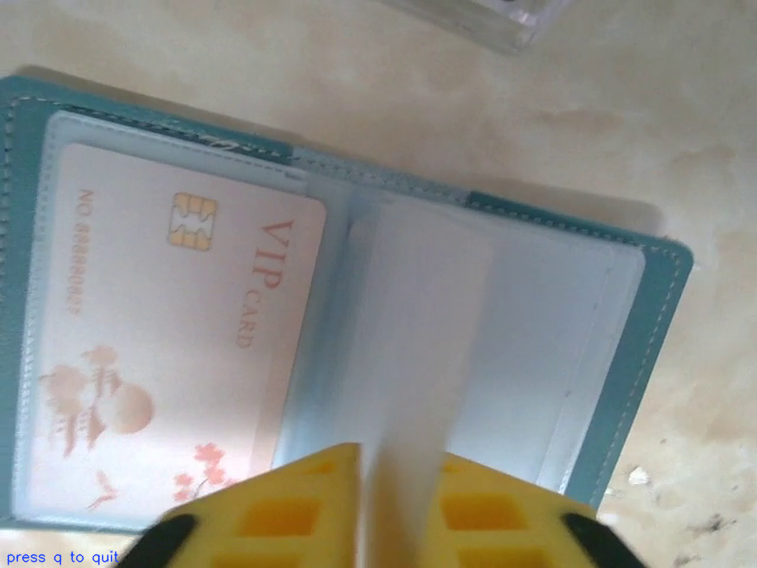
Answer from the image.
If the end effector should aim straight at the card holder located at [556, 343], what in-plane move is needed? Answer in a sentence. For a straight-on approach to the card holder located at [556, 343], shift the end effector 0.048 metres right and 0.004 metres up.
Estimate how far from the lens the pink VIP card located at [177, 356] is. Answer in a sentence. The pink VIP card located at [177, 356] lies at roughly 0.102 metres from the camera.
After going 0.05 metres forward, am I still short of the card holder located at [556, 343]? No
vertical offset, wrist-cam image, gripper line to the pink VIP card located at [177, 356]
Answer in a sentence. Seen from the wrist camera, the pink VIP card located at [177, 356] sits off the gripper axis vertically, at 0.014 metres up.
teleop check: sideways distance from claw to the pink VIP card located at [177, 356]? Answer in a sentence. To line the gripper up with the pink VIP card located at [177, 356], it needs to move 0.045 metres left.
